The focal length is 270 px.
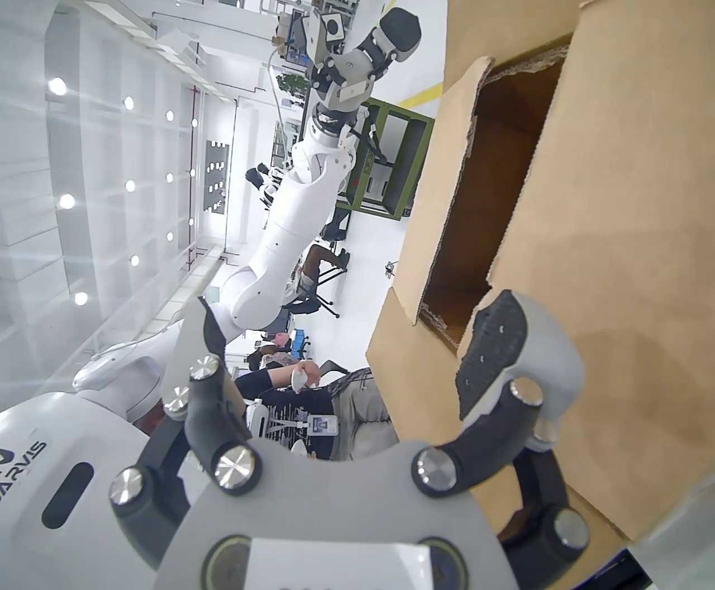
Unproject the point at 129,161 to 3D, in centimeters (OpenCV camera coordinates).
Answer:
(-390.0, -220.0, 447.4)

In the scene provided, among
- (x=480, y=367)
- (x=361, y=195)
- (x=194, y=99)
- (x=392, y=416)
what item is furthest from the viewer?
(x=194, y=99)

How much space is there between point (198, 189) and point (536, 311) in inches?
286.25

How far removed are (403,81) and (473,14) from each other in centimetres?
263.6

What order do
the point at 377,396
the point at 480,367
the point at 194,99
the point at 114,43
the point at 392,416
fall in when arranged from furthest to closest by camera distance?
1. the point at 194,99
2. the point at 114,43
3. the point at 377,396
4. the point at 392,416
5. the point at 480,367

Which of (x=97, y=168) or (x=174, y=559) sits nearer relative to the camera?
(x=174, y=559)

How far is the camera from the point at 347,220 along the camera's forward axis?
3.55 metres

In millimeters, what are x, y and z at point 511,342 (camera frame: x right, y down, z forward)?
(48, 17, 78)

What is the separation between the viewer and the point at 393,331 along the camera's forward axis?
0.35 m

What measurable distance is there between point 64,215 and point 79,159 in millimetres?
864

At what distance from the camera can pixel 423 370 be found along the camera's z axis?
27.4 centimetres

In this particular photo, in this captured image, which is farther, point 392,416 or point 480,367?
point 392,416

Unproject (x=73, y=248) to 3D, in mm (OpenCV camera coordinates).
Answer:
(-4224, -558, 3798)

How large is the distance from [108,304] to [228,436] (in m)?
6.20

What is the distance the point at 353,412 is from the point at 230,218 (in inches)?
247.21

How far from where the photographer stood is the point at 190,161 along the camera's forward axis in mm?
5889

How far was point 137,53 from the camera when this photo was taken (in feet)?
13.37

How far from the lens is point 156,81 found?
462.5cm

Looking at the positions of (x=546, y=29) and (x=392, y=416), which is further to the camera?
(x=392, y=416)

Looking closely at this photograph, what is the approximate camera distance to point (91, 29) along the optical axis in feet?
10.52

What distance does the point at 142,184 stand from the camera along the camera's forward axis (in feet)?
15.81

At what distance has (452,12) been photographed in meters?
0.24

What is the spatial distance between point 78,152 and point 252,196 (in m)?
2.99
